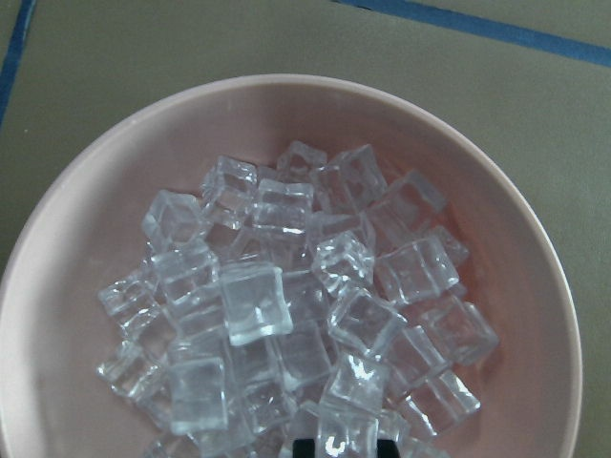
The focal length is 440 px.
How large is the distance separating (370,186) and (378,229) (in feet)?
0.062

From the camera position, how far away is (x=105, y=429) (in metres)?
0.196

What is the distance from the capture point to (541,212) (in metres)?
0.246

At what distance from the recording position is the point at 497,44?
0.819 ft

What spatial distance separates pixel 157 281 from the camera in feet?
0.660

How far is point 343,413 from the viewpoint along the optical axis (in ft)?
0.571

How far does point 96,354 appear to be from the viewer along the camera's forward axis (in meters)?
0.199

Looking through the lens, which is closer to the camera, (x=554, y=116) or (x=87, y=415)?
(x=87, y=415)

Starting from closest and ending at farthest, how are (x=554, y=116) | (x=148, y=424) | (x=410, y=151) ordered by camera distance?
(x=410, y=151), (x=148, y=424), (x=554, y=116)

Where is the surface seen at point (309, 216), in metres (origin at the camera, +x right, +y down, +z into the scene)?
(0.001, -0.005, 0.192)

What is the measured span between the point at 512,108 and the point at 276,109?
0.151m

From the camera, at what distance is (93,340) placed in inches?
7.77

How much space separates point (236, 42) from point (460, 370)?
0.210 m

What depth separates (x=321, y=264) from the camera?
18.8 cm

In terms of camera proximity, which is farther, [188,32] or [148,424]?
[188,32]

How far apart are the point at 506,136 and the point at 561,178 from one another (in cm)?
3.9

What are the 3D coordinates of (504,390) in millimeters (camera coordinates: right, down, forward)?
(80, 66, 179)

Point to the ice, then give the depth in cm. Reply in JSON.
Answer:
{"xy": [287, 315], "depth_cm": 18.6}
